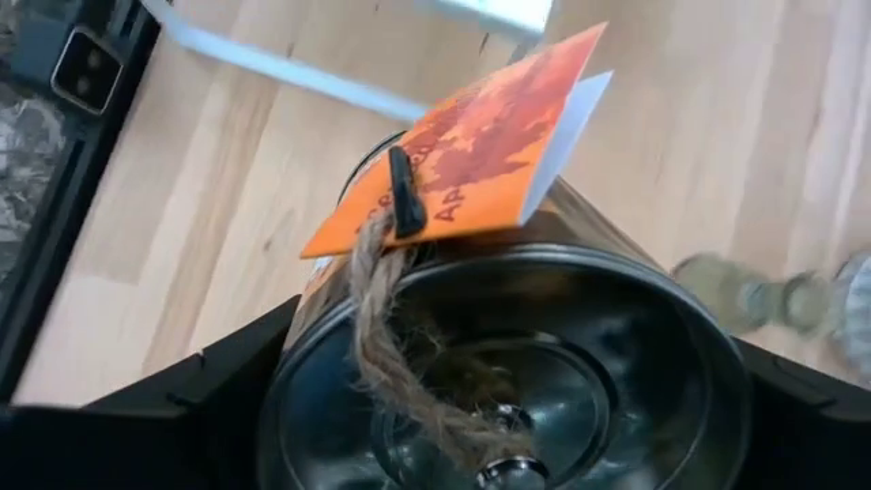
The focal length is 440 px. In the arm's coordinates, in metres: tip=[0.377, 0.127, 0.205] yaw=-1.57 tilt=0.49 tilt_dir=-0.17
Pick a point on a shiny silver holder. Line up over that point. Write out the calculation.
Shiny silver holder: pixel (517, 368)
Spot straight below the gripper: (475, 318)
Error right in the picture ~ 0.001 m
Error up in the picture ~ -0.007 m
Picture right, in the arm's axes = (cos(yaw), sin(yaw)) = (cos(-1.57), sin(-1.57)) = (0.001, -1.000)
Picture up, in the arm's axes = (-sin(yaw), cos(yaw)) = (1.000, 0.001)
Move = error right * picture right + error up * picture up = 0.001 * (0.001, -1.000) + (-0.007) * (1.000, 0.001) = (-0.007, -0.001) m
Target = tip + move = (0.377, 0.127) + (-0.007, -0.001) = (0.370, 0.126) m
Distance to move = sqrt((-0.007)**2 + (-0.001)**2) = 0.007 m
Already lined up (within 0.02 m)? 0.007 < 0.02, so yes
